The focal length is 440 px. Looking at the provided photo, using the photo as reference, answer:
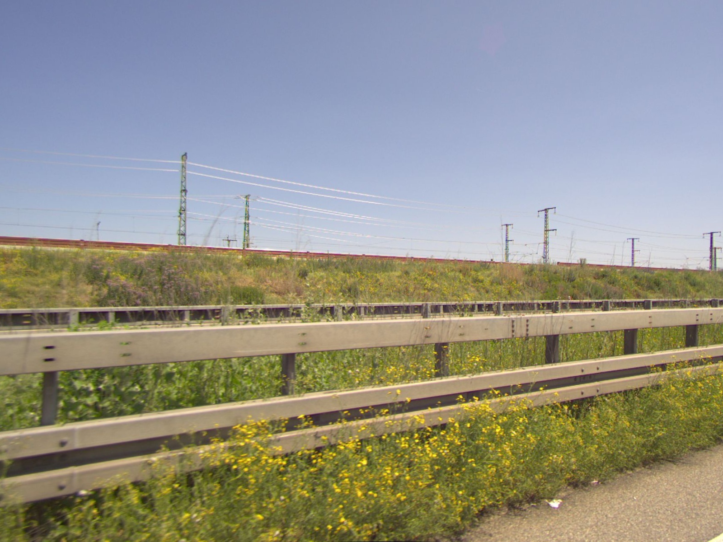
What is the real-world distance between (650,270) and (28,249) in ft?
190

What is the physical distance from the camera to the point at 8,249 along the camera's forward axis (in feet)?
84.3

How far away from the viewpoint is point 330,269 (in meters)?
31.1

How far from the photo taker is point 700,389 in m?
4.13

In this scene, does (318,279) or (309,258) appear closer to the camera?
(318,279)

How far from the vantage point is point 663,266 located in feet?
183

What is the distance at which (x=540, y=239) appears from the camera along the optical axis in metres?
66.0

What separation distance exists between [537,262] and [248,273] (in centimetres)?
2752

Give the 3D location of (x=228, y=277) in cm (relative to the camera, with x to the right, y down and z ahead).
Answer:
(-780, 37, 2686)

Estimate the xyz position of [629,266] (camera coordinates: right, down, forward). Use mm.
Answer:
(30671, -455, 49150)

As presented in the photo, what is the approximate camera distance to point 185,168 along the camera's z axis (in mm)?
44852

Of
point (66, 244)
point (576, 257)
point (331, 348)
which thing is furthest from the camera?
point (576, 257)

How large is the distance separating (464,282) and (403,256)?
586 cm

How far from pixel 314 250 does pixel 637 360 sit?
32.8 m

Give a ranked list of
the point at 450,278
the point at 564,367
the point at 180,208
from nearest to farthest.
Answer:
1. the point at 564,367
2. the point at 450,278
3. the point at 180,208

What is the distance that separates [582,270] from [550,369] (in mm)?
43793

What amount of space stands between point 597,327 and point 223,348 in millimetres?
3586

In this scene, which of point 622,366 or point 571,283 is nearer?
point 622,366

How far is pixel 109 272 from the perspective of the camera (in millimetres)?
23925

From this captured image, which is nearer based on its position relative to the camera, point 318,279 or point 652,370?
point 652,370

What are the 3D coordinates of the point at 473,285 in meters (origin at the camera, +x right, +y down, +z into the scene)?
(8.85, 1.09, 34.50)

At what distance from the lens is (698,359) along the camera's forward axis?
4.32m

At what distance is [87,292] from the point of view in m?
22.5
